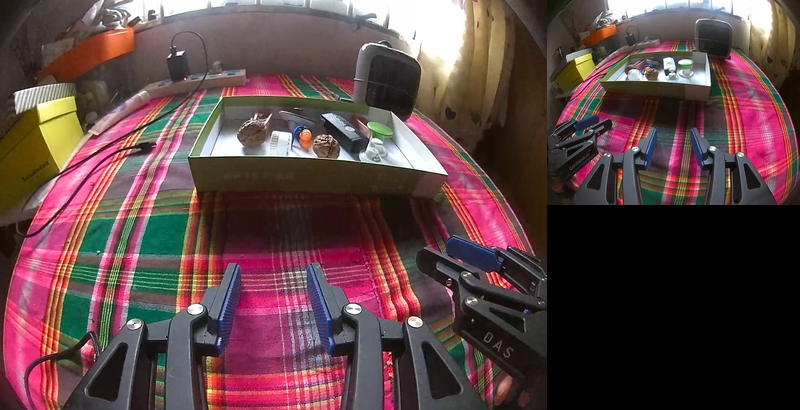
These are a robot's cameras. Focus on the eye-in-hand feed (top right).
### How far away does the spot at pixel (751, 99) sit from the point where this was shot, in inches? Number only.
6.0

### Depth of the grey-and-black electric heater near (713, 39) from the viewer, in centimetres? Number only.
21.7

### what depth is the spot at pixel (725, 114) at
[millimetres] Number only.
139

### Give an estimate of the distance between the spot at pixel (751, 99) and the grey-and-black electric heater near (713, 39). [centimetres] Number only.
19.7

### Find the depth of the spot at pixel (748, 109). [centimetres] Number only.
13.8

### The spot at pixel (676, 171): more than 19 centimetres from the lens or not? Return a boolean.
False

